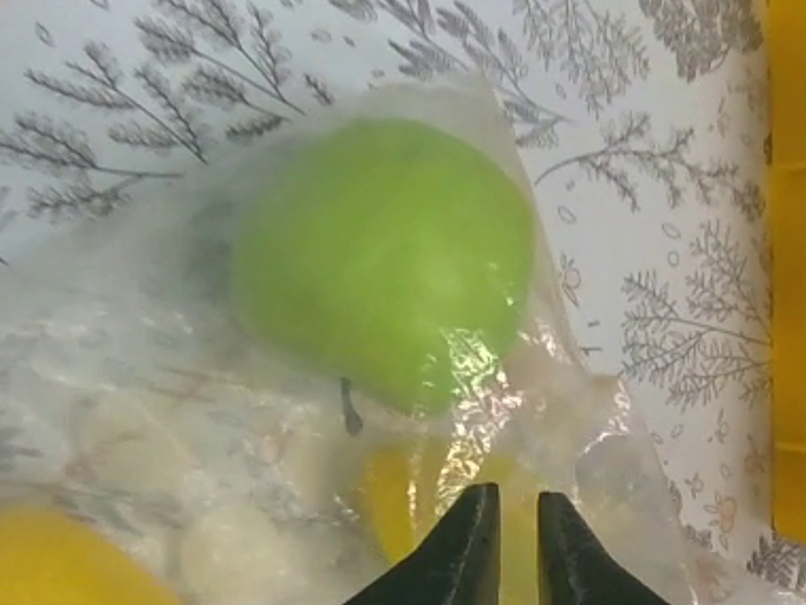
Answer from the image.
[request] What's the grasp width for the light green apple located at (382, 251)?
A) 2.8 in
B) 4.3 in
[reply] A
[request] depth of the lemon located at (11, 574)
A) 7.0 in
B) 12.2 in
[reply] A
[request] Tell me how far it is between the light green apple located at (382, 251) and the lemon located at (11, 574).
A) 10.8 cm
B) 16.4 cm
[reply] A
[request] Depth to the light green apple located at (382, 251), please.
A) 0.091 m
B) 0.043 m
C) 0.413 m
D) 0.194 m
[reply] D
